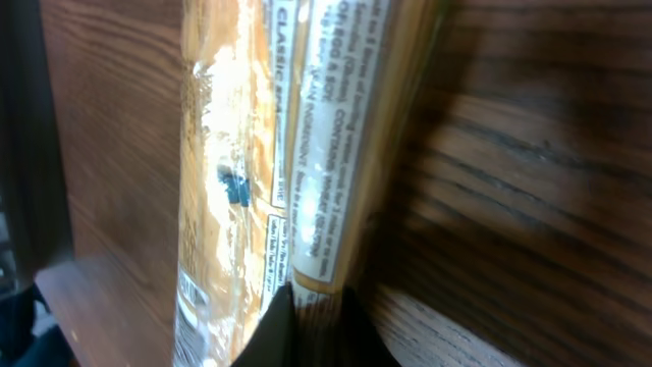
What's the 3D distance point [307, 203] to point [263, 234], in centimeters?
about 4.2 cm
distance from camera to point [263, 234], in centimeters?
about 11.2 cm
Please compute the straight-line distance between point [319, 187] and point [173, 21]. Measure in centimeters.
about 11.8 cm
Point [329, 118] vs point [173, 21]: is the first one farther from the camera? Answer yes or no.
no
Give me the range from the camera to point [483, 296]. Measure in centimeters.
about 8.3 cm
dist point [329, 118] to point [400, 53], in centimeters?
about 2.0 cm
How far into the scene is point [319, 187], counting from the camera, in centimeters?
about 7.4 cm
